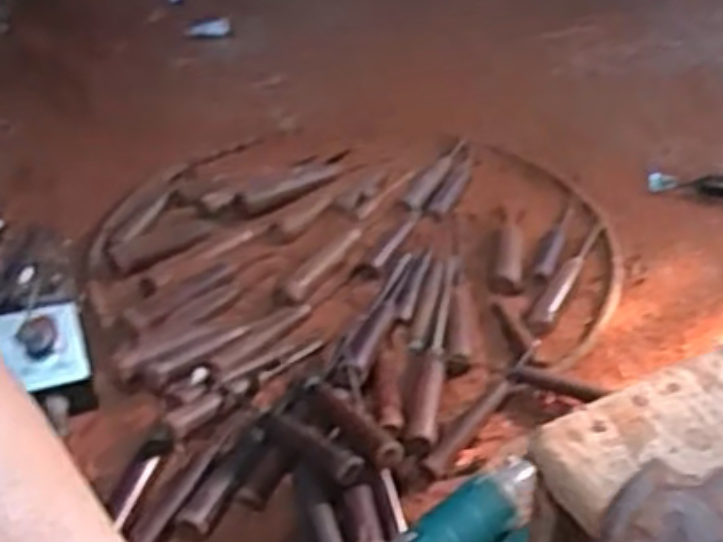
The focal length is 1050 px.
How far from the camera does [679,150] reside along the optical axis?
1277 mm

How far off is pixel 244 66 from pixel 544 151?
0.425 m

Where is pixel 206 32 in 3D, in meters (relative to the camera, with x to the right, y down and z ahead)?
(-0.190, -0.314, 1.487)

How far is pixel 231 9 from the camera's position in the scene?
4.980ft

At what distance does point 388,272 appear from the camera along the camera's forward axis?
105.1 centimetres

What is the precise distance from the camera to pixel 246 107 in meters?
1.332

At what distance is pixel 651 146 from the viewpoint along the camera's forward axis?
4.171 ft

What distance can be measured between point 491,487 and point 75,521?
20.44 inches

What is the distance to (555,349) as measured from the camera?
0.965 meters

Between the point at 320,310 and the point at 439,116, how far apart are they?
37.1 centimetres

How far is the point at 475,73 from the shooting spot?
1399 millimetres

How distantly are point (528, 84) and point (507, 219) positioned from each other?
1.125ft

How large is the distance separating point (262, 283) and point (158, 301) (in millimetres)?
96

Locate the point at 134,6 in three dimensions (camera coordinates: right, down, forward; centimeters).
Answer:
(-28.2, -34.6, 149.8)

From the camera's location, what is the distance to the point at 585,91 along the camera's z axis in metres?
1.409

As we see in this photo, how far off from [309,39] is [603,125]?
424mm

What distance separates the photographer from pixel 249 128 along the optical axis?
128.7 centimetres

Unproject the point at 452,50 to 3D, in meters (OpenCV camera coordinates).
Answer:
(0.131, -0.302, 1.461)
